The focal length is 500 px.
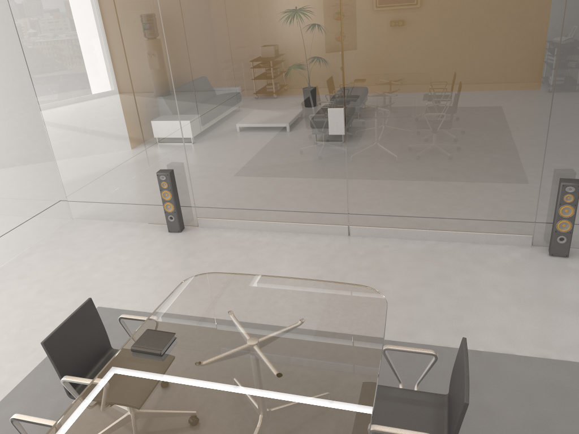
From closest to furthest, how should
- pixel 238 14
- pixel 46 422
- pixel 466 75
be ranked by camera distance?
pixel 46 422
pixel 466 75
pixel 238 14

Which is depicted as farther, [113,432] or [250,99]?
[250,99]

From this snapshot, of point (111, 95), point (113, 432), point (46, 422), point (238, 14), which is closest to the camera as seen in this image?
point (113, 432)

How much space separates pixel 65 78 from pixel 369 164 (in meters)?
3.32

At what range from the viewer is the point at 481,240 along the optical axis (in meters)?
4.77

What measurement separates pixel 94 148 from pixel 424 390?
14.1 ft

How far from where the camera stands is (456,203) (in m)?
4.69

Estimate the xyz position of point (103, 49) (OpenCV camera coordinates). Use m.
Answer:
(-1.86, -1.68, 5.03)

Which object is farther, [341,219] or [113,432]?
[341,219]

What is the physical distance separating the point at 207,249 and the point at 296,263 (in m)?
1.00

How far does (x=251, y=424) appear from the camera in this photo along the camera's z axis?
2140mm

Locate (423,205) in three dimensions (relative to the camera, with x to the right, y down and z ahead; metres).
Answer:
(1.28, -0.11, 4.79)

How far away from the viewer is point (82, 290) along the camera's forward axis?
4620mm

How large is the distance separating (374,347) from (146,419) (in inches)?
44.3

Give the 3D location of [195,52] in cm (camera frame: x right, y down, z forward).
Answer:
(-89, -156, 476)

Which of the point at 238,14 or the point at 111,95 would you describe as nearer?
the point at 238,14

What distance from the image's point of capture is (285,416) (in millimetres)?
2164

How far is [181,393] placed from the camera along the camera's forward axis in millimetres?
2339

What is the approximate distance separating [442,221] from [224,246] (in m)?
2.19

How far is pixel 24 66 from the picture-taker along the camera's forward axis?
5.35m

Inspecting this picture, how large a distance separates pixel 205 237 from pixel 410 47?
279 centimetres

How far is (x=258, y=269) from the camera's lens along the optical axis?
4.69m

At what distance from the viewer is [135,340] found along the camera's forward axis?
2.73 meters
